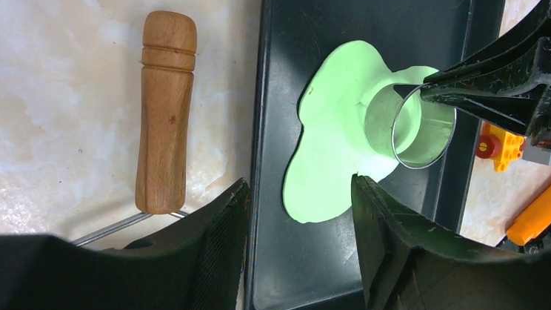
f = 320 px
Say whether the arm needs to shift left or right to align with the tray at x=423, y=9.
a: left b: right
b
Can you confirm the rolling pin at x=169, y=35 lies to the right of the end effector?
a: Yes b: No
b
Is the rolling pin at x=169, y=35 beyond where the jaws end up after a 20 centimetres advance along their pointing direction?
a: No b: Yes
a
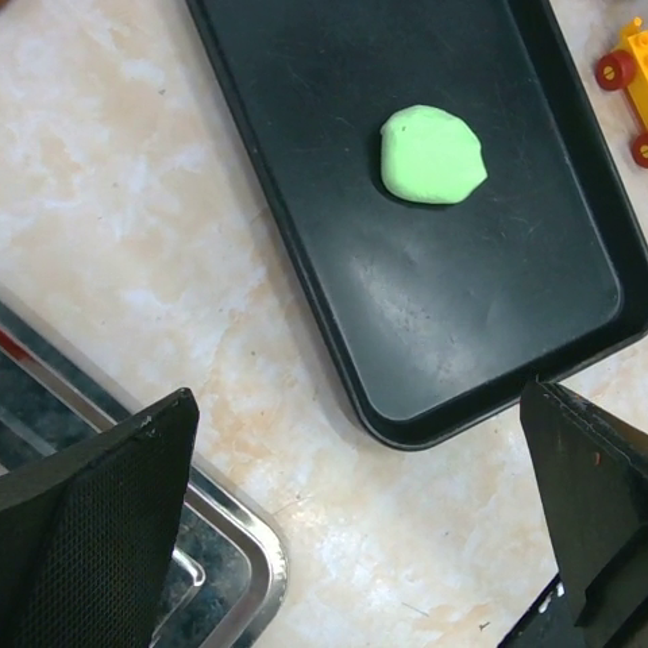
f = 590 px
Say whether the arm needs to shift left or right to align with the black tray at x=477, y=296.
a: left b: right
b
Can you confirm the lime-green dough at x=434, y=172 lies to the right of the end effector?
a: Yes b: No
a
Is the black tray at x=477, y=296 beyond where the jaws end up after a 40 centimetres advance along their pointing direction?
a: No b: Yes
a
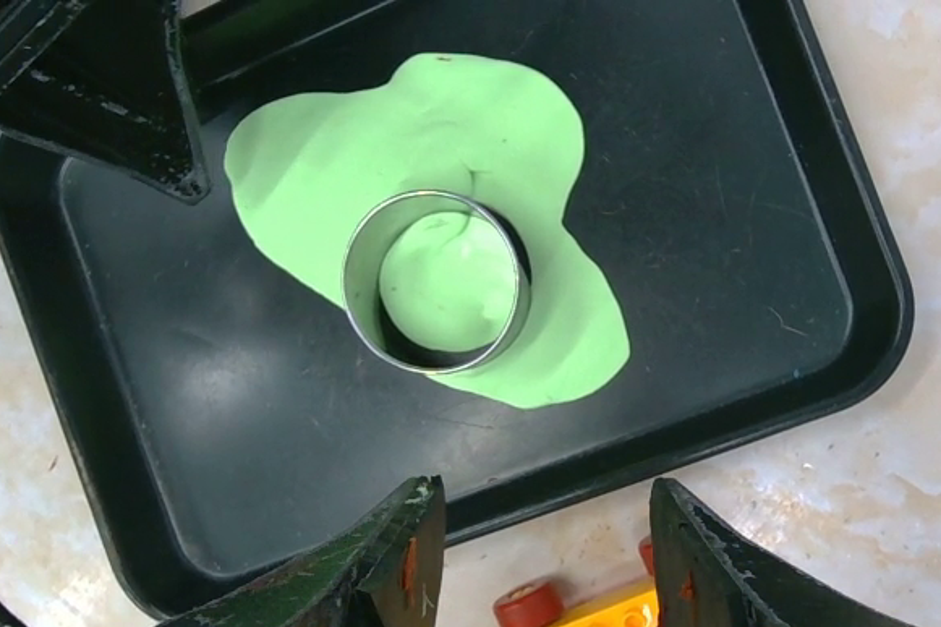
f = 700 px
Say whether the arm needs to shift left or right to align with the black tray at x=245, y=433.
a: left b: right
a
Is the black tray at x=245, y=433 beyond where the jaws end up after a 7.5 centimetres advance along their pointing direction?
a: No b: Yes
b
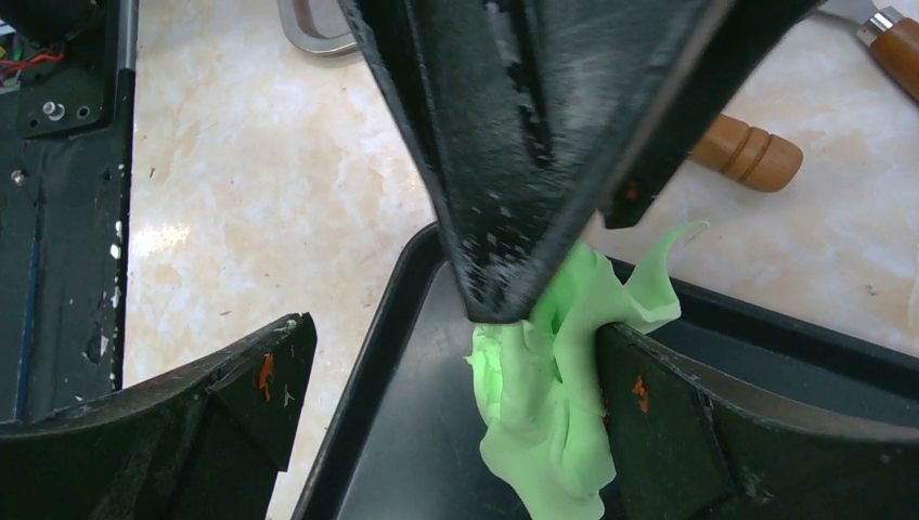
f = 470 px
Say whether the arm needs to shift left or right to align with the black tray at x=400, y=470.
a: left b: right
a
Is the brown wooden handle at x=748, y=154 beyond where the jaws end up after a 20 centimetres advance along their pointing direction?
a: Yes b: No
b
